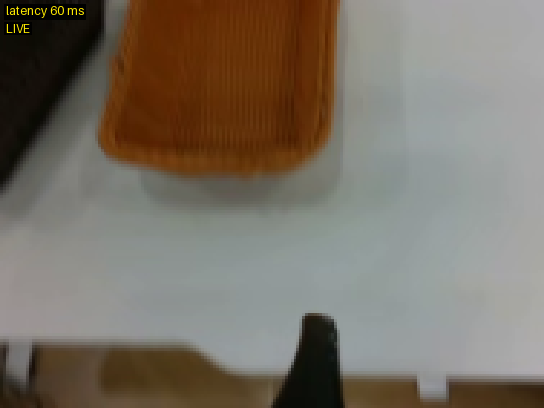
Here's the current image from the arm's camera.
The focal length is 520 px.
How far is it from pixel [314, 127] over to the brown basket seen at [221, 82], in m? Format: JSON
{"value_m": 0.157}
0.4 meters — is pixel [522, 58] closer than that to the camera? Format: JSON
{"value": false}
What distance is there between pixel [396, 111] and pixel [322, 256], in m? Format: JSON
{"value_m": 0.158}
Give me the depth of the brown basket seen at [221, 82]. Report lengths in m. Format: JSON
{"value_m": 0.533}
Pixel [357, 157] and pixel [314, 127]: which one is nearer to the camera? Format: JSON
{"value": "pixel [314, 127]"}
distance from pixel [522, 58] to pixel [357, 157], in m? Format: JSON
{"value_m": 0.186}
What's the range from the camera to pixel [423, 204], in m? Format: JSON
{"value_m": 0.465}
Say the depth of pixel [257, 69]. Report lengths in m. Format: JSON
{"value_m": 0.534}
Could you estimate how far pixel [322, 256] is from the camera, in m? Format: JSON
{"value_m": 0.460}
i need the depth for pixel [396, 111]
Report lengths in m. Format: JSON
{"value_m": 0.501}
